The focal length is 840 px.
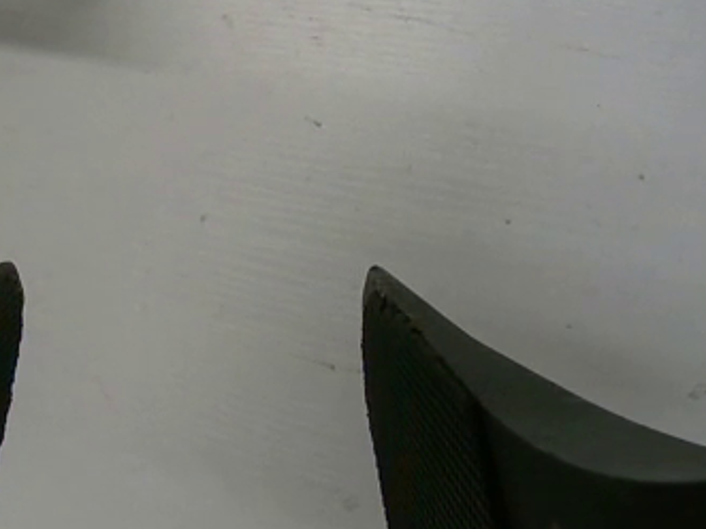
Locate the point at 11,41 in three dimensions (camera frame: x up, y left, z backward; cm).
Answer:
(9.1, 13.9, -32.1)

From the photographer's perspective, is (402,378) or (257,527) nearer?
(402,378)

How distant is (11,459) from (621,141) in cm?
28.9

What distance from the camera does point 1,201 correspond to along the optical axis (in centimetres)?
34.0

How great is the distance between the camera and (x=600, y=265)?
0.306 meters

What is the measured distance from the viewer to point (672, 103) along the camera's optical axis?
0.288 m

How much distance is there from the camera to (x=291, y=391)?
1.111ft

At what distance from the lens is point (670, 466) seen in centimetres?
6.9

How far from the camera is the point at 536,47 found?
290 mm

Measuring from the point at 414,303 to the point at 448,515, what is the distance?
0.120 feet

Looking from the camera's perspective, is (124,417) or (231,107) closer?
(231,107)

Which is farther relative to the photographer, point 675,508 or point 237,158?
point 237,158

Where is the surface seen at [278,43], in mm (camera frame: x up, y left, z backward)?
(82, 28, -304)

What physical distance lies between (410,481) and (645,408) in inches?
8.91

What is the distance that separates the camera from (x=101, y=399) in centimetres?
35.5

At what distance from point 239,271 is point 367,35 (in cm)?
10.4

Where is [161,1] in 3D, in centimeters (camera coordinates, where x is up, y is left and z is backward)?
(10.1, 7.3, -30.6)

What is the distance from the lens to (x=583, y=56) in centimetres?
28.9

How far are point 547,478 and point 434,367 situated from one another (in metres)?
0.034

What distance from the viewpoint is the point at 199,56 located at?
1.017 ft

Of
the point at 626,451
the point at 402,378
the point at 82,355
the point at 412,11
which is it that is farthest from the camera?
the point at 82,355

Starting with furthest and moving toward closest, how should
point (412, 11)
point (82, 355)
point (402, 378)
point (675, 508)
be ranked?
point (82, 355) > point (412, 11) > point (402, 378) > point (675, 508)

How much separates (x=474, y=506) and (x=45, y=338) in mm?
304
